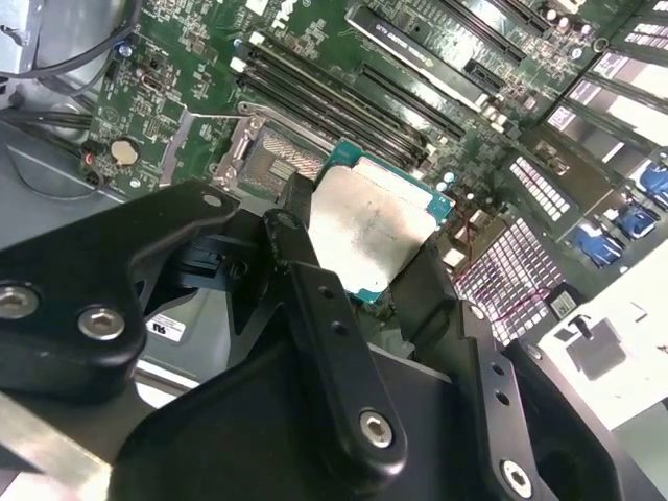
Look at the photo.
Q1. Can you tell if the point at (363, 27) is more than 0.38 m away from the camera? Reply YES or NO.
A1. NO

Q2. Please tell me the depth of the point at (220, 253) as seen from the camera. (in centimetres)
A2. 10.1 cm

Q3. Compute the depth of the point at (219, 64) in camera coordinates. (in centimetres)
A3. 28.8 cm

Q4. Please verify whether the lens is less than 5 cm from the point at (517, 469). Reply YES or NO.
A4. NO

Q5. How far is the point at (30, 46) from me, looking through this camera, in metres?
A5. 0.215 m

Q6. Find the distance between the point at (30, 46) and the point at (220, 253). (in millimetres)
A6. 205 mm

